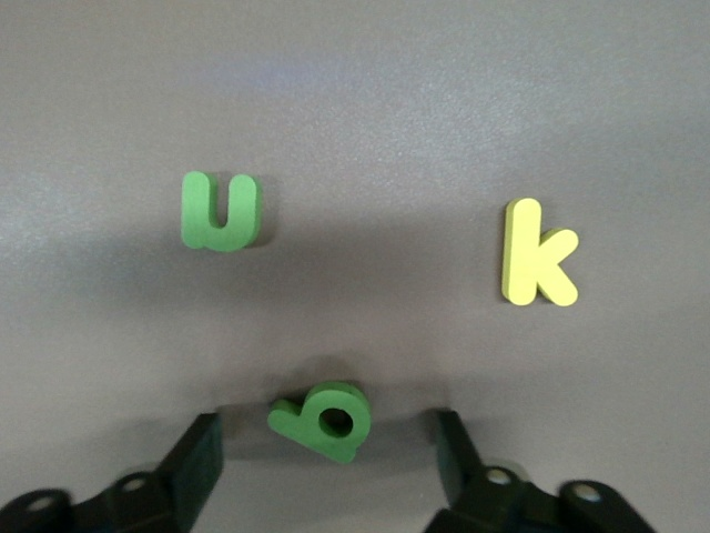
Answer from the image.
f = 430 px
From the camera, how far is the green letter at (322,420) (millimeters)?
About 146 mm.
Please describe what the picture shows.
The picture shows two green letters and one yellow letter on a plain grey surface, with the black jaws of a gripper at the bottom edge.
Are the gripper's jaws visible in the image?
Yes, they are visible.
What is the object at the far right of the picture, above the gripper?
A yellow letter k.
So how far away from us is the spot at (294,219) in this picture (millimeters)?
It's 139 mm away.
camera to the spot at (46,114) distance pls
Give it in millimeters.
About 135 mm from the camera.
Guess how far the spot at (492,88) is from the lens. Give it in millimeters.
Looks like 132 mm.
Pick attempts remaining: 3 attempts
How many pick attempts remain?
There are 3 pick attempts remaining.
